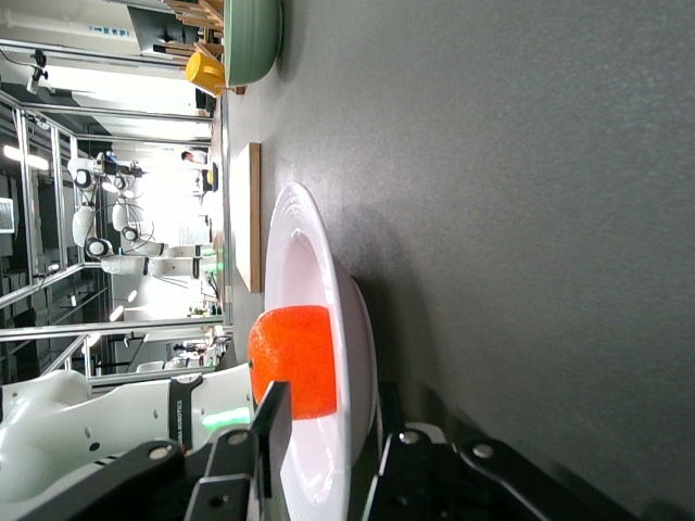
Please tell me the depth of the spot at (533,450) as seen from the camera. Measure in inches. 4.6 inches
Looking at this photo, is the spot at (123,492) or the spot at (471,422) farther from where the picture was taken? the spot at (471,422)
If I'm looking through this camera, how far away is the spot at (85,474), in inches? 24.9 inches
Which lies at the greater depth: the spot at (345,180) or the spot at (57,376)? the spot at (57,376)
distance from the spot at (123,492) to the spot at (471,422), in inches? 4.1 inches
